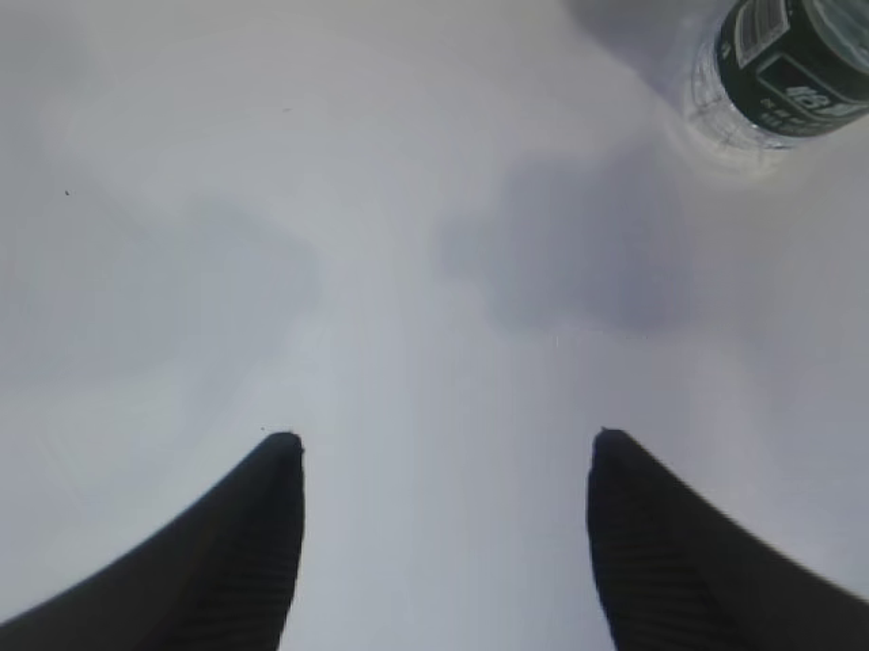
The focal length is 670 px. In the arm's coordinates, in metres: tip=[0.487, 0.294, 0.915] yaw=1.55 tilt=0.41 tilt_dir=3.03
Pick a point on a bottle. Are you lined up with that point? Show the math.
Bottle: at (780, 77)
Where the gripper would land: (427, 399)
Offset right in the picture ≈ 0.109 m
Offset up in the picture ≈ 0.106 m
Picture right, in the arm's axes = (cos(yaw), sin(yaw)) = (cos(1.55), sin(1.55)) = (0.021, 1.000)
Picture up, in the arm's axes = (-sin(yaw), cos(yaw)) = (-1.000, 0.021)
Move = offset right · picture right + offset up · picture up = 0.109 · (0.021, 1.000) + 0.106 · (-1.000, 0.021) = (-0.104, 0.111) m
Target = tip + move = (0.487, 0.294) + (-0.104, 0.111) = (0.383, 0.405) m
Distance to move = √((-0.104)² + 0.111²) = 0.152 m
Lined up (within 0.02 m)? 0.152 ≥ 0.02, so no
